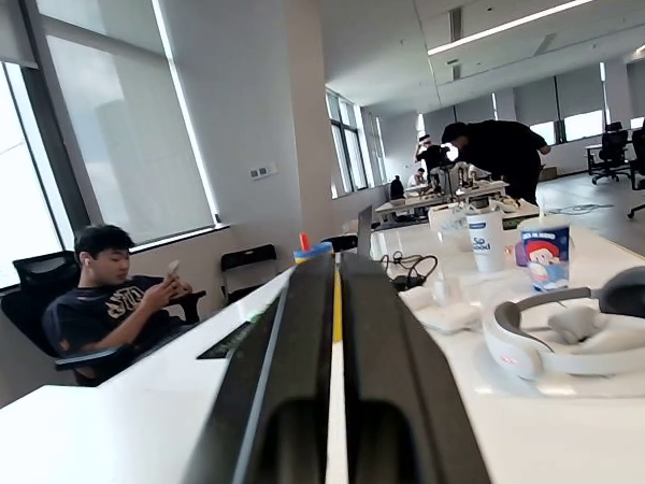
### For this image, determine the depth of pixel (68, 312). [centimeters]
Around 116.2 centimetres.

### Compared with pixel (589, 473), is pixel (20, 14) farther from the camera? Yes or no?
yes

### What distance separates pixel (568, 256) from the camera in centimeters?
I'd say 64.0 centimetres.

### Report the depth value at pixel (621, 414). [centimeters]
I'd estimate 33.8 centimetres.

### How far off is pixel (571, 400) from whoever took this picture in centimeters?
Depth: 37.5 centimetres.

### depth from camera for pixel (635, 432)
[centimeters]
That's 31.2 centimetres.

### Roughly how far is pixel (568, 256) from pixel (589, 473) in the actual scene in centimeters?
Around 46.9 centimetres.

